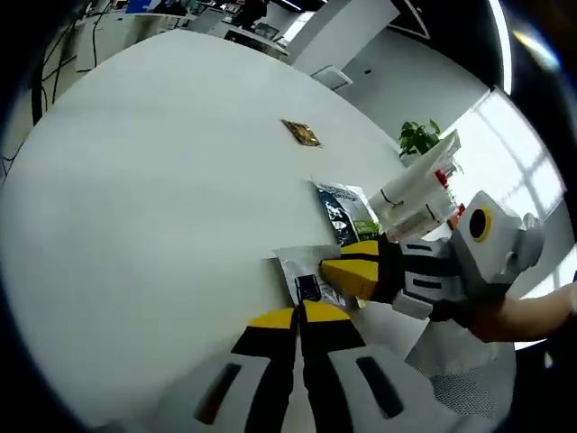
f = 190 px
Give me the depth of the spot at (x=168, y=197). Answer in inches. Reply in plain English. Answer: The spot at (x=168, y=197) sits 4.6 inches from the camera.
Estimate depth: the spot at (x=139, y=238). Answer in inches. Reply in plain English. Answer: Along the camera's viewing axis, the spot at (x=139, y=238) is 3.6 inches out.
From this vantage point, how far off is the spot at (x=190, y=142), in inches? Reply in plain English. Answer: The picture puts the spot at (x=190, y=142) at a depth of 6.2 inches.
How much deeper does the spot at (x=382, y=124) sit in the image than the spot at (x=407, y=175), in inches? Reply in plain English. Answer: The offset in depth of the spot at (x=382, y=124) relative to the spot at (x=407, y=175) is 87.4 inches.
